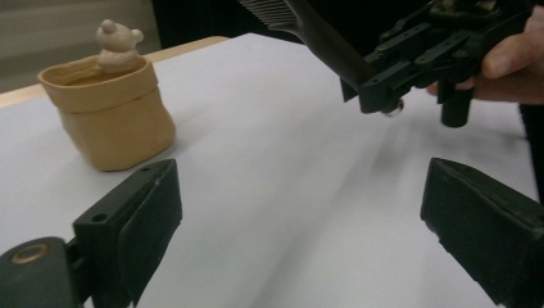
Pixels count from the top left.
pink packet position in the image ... not in frame
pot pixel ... (110, 112)
